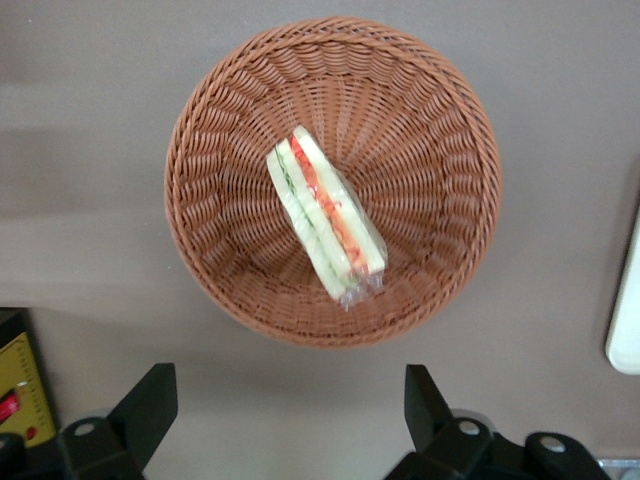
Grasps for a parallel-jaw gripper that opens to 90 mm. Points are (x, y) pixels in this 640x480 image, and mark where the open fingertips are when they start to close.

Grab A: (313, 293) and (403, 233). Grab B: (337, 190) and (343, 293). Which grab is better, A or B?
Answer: A

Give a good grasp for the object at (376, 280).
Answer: [[295, 267], [382, 210]]

